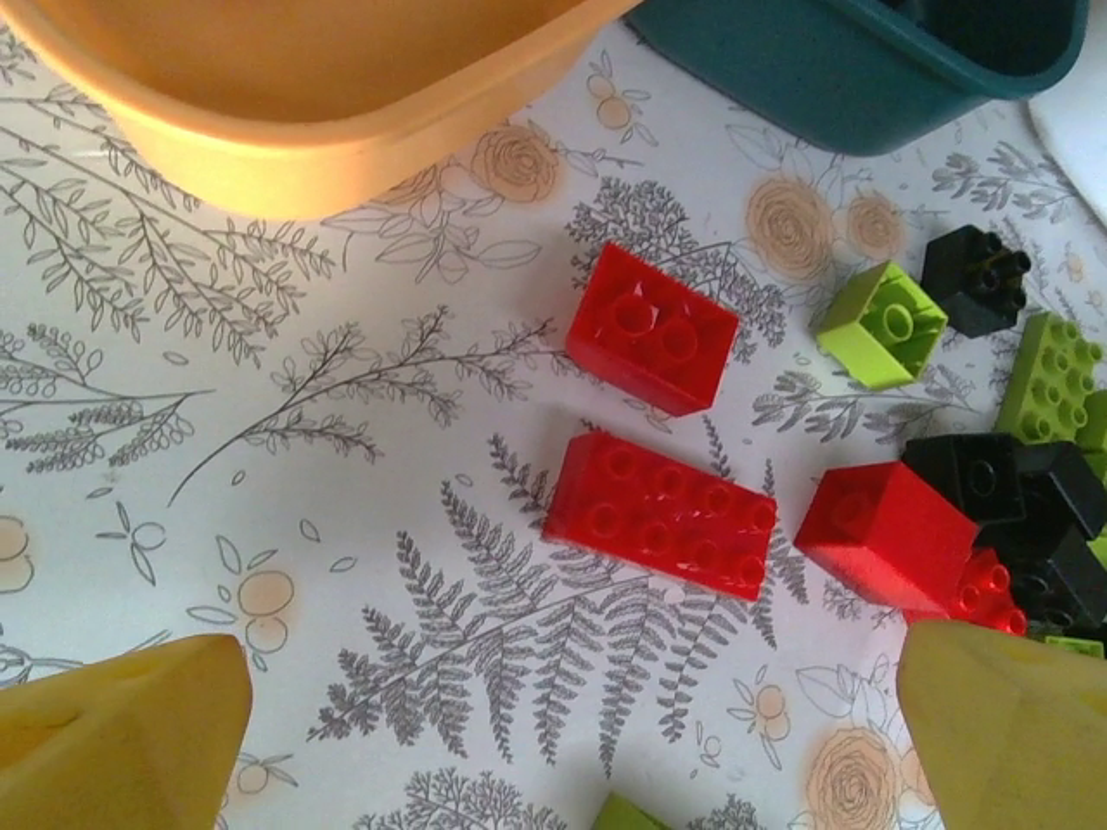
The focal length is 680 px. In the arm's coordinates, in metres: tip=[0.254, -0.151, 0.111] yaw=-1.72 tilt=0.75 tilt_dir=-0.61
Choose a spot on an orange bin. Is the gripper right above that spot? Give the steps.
Orange bin: pixel (279, 108)
Going straight down, the gripper lands at: (433, 614)
Gap right in the image: about -0.048 m
Gap up in the image: about 0.136 m
Image right, in the arm's axes = (cos(yaw), sin(yaw)) = (cos(-1.72), sin(-1.72)) = (-0.149, -0.989)
Image up, in the arm's axes = (-sin(yaw), cos(yaw)) = (0.989, -0.149)
Move = gap right * image right + gap up * image up = -0.048 * (-0.149, -0.989) + 0.136 * (0.989, -0.149) = (0.142, 0.027) m
New position = tip + move = (0.254, -0.151) + (0.142, 0.027) = (0.396, -0.124) m
Length of the move = sqrt(0.142^2 + 0.027^2) = 0.145 m
Lined up (within 0.02 m)? 0.145 >= 0.02, so no
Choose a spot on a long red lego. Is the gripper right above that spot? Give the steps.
Long red lego: pixel (635, 505)
Going straight down, the gripper lands at: (433, 614)
Gap right in the image: about 0.050 m
Gap up in the image: about 0.028 m
Image right, in the arm's axes = (cos(yaw), sin(yaw)) = (cos(-1.72), sin(-1.72)) = (-0.149, -0.989)
Image up, in the arm's axes = (-sin(yaw), cos(yaw)) = (0.989, -0.149)
Move = gap right * image right + gap up * image up = 0.050 * (-0.149, -0.989) + 0.028 * (0.989, -0.149) = (0.020, -0.054) m
New position = tip + move = (0.254, -0.151) + (0.020, -0.054) = (0.274, -0.205) m
Length of the move = sqrt(0.020^2 + (-0.054)^2) = 0.058 m
Lined up (within 0.02 m)? 0.058 >= 0.02, so no
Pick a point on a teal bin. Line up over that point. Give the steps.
Teal bin: pixel (858, 76)
Going straight down, the gripper lands at: (433, 614)
Gap right in the image: about 0.120 m
Gap up in the image: about 0.162 m
Image right, in the arm's axes = (cos(yaw), sin(yaw)) = (cos(-1.72), sin(-1.72)) = (-0.149, -0.989)
Image up, in the arm's axes = (-sin(yaw), cos(yaw)) = (0.989, -0.149)
Move = gap right * image right + gap up * image up = 0.120 * (-0.149, -0.989) + 0.162 * (0.989, -0.149) = (0.142, -0.143) m
New position = tip + move = (0.254, -0.151) + (0.142, -0.143) = (0.396, -0.294) m
Length of the move = sqrt(0.142^2 + (-0.143)^2) = 0.202 m
Lined up to begin with (within 0.02 m)? 0.202 >= 0.02, so no
